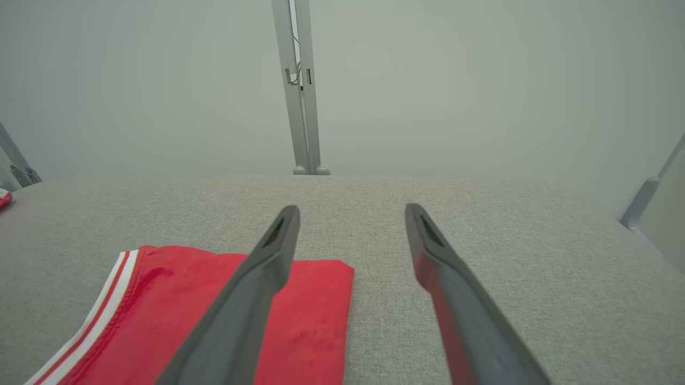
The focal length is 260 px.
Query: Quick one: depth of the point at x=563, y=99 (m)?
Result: 0.618 m
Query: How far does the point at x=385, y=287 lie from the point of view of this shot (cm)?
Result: 25.5 cm
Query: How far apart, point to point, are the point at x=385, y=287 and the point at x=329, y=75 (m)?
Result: 0.545 m
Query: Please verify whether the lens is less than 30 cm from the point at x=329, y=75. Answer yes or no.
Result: No
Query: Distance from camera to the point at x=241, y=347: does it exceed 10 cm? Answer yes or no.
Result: No
